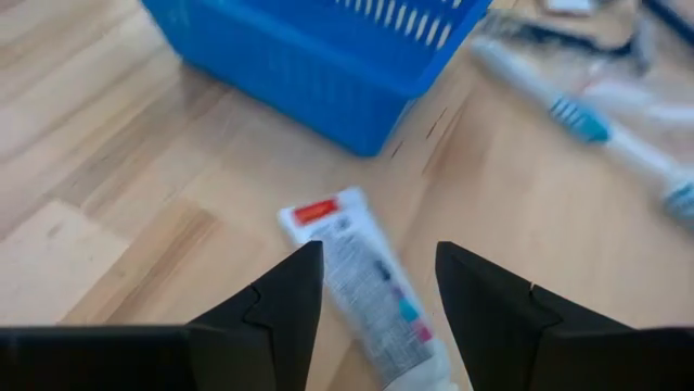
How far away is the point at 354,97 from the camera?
0.129 m

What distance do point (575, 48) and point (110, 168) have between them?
27.8 cm

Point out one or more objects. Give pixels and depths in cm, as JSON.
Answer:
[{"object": "red label", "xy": [317, 211], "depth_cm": 14.6}, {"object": "toothbrush", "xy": [607, 135], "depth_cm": 17.9}]

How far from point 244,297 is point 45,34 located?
21.9 cm

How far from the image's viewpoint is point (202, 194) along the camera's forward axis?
0.151 meters

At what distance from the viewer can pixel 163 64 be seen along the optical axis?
7.40 inches

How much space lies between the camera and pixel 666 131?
0.649 feet

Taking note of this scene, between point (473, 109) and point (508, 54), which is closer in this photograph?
point (473, 109)

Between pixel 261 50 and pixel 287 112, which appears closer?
pixel 261 50

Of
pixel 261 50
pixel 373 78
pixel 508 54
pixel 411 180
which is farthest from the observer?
pixel 508 54

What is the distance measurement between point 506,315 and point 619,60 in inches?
9.60

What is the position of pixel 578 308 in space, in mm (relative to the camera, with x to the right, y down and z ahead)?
(42, 20, 64)

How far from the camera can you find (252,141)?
16.8 centimetres

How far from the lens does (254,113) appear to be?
6.94 inches

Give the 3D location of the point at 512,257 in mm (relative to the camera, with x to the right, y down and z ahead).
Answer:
(70, 25, 150)

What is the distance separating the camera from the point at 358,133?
0.150m

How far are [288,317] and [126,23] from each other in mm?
217

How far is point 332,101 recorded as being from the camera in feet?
0.459
